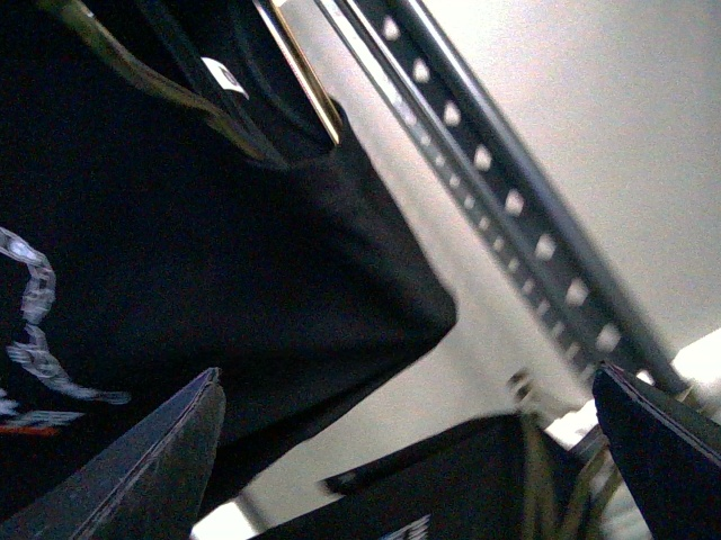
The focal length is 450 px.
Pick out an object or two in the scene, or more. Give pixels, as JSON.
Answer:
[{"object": "rail", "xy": [507, 203]}]

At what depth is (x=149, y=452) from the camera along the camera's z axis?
7.3 centimetres

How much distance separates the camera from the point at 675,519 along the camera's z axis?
78mm

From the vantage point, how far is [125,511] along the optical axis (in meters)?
0.07

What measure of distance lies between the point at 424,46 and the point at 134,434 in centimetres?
45.3

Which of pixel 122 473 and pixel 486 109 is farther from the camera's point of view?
pixel 486 109

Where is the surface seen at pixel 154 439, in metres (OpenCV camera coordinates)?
(-0.035, 0.028, 0.076)

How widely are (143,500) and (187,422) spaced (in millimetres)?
15

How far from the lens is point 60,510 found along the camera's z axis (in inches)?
2.44

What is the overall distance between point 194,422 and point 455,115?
1.424 ft

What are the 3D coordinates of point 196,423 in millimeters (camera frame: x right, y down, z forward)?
(-31, 28, 86)

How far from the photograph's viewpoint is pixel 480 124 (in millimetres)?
434

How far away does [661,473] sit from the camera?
0.08 metres

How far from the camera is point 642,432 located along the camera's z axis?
0.09 metres

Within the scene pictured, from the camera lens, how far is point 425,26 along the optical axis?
429mm

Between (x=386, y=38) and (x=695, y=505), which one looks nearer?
(x=695, y=505)

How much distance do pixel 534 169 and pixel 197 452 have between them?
1.368 feet
